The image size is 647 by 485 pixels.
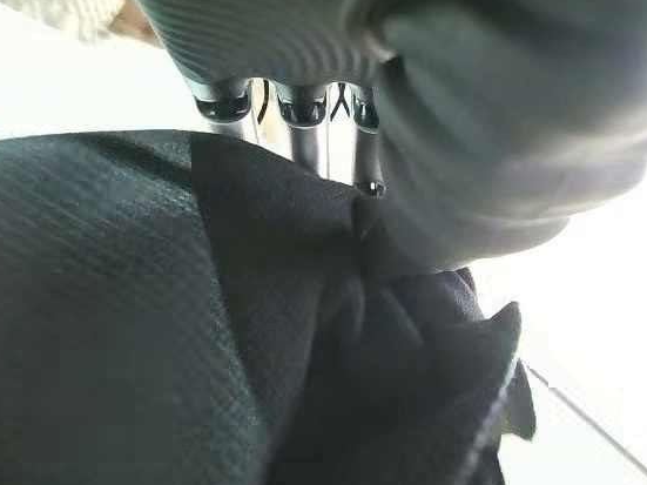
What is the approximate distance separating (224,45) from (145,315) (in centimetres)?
5.3

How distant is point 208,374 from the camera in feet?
0.23

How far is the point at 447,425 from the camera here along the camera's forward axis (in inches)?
2.83

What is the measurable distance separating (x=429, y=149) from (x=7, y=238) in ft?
0.26

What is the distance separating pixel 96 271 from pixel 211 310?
0.02 m

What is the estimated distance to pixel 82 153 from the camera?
8.3cm

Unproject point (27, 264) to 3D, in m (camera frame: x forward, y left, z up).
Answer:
(0.069, 0.055, -0.004)

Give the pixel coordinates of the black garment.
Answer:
(123, 328)

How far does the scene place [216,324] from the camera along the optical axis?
7.6cm

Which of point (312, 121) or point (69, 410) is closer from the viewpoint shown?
point (69, 410)

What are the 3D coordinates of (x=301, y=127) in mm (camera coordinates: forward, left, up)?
(111, 6, 34)

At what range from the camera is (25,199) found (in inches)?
2.94

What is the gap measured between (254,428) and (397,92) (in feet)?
0.22

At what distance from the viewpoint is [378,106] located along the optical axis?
6.6 centimetres

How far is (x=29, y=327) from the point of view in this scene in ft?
0.21

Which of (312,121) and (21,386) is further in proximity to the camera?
(312,121)

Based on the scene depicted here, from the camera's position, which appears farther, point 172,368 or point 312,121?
point 312,121

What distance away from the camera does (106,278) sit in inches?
2.85
